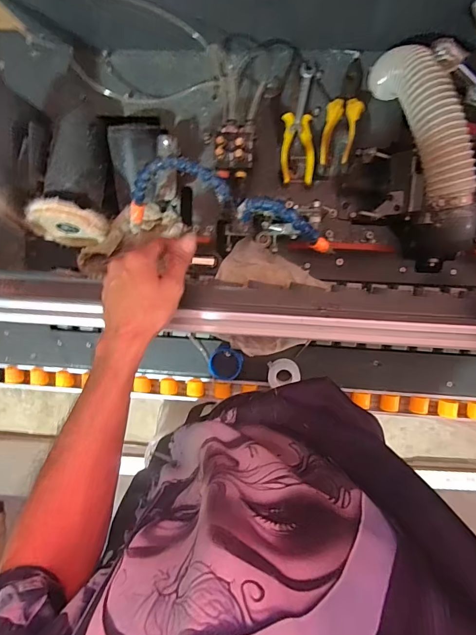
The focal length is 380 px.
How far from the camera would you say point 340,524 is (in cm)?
23.5

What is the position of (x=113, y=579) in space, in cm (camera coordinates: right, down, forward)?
(-7.5, 15.7, 22.7)

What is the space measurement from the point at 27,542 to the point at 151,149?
49.2 centimetres

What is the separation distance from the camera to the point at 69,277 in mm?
551

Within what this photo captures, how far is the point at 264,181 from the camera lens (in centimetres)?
57.9

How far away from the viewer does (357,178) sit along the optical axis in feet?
1.842

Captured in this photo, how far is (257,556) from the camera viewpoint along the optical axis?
8.36 inches

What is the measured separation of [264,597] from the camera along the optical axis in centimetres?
19.0

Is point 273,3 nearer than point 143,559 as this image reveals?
No

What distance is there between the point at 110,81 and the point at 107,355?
0.438 m

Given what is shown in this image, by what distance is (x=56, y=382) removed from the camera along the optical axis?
0.635 meters

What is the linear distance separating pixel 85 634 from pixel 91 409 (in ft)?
0.647

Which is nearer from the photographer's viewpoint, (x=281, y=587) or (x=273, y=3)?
(x=281, y=587)

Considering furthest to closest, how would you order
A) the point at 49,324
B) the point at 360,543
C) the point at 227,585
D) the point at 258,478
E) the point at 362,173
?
the point at 49,324, the point at 362,173, the point at 258,478, the point at 360,543, the point at 227,585

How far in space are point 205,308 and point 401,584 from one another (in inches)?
13.10

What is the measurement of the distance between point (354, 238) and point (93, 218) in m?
0.376

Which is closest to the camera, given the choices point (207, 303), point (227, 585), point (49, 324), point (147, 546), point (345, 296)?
point (227, 585)

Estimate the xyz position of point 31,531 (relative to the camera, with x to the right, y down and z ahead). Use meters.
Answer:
(-0.173, 0.179, 0.318)

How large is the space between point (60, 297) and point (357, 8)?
0.567 m

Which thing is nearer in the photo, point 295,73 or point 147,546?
point 147,546

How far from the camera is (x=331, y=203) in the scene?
568mm

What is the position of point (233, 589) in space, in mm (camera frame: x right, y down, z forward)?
(-2, 138, 192)

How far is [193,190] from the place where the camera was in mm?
586
